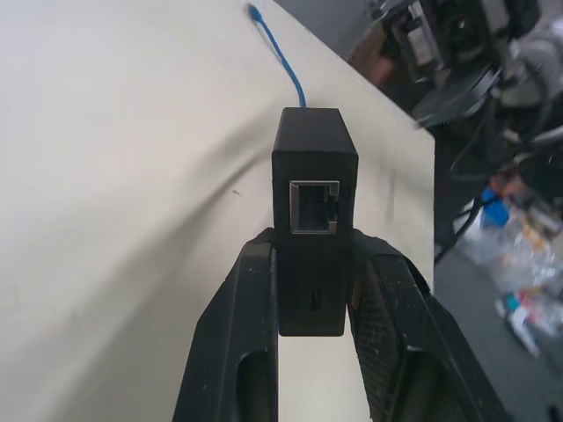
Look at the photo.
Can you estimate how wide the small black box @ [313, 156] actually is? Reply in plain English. About 1.9cm, judging by the image.
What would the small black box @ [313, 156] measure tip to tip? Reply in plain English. I'd say 6.9cm.
